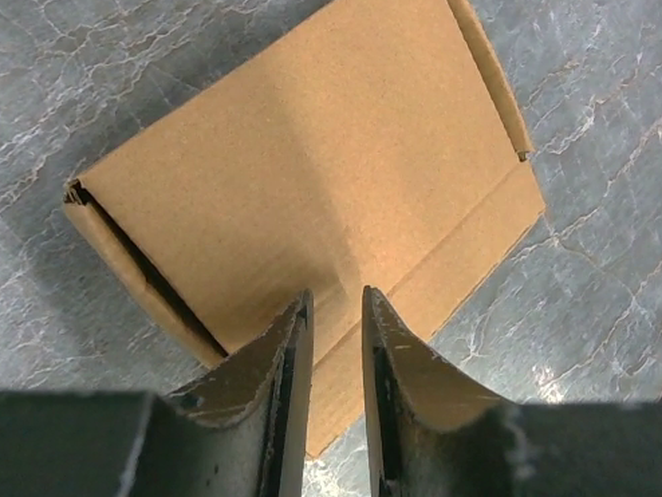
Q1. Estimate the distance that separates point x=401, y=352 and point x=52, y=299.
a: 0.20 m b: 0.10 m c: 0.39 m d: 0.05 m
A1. b

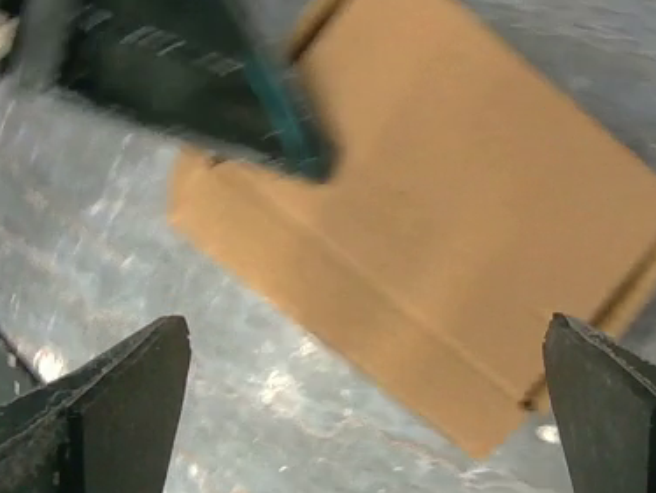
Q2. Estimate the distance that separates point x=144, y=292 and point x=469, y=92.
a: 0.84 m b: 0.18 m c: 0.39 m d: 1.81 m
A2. b

